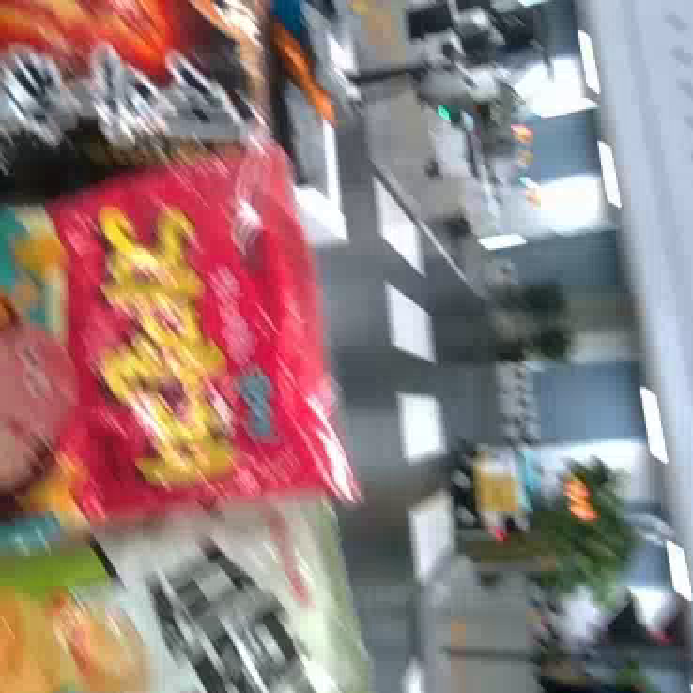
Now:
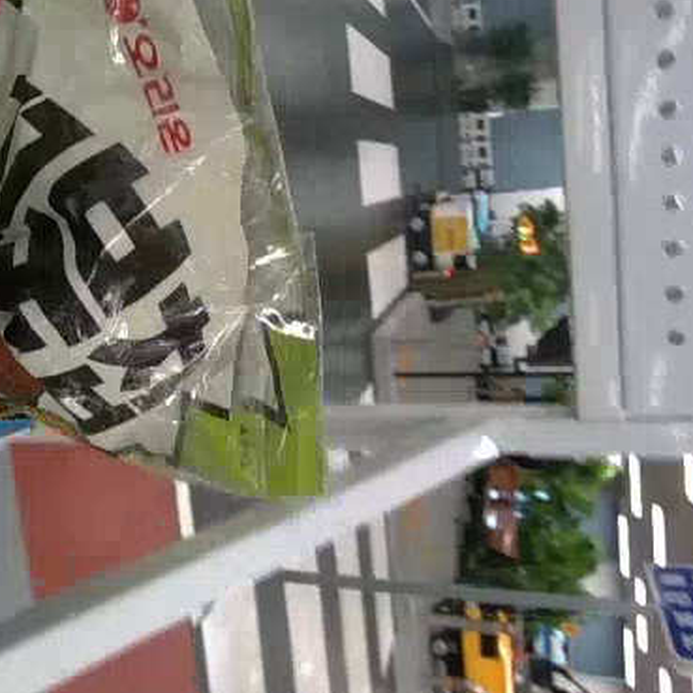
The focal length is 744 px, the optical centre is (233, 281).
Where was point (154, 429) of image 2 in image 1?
out of view
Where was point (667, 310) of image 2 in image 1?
out of view
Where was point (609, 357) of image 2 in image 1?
out of view
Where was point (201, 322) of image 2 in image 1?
out of view
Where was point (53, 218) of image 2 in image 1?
out of view
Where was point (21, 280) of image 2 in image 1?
out of view
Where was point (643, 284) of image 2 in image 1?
out of view
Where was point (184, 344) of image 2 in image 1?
out of view
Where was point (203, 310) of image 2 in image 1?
out of view
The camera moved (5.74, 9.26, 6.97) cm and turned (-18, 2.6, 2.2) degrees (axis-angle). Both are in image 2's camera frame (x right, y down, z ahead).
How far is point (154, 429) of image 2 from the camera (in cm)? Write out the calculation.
Match in image 1: out of view, so can't triangulate
Depth ≈ 17.5 cm
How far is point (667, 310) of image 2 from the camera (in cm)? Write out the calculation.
Match in image 1: out of view, so can't triangulate
Depth ≈ 25.6 cm
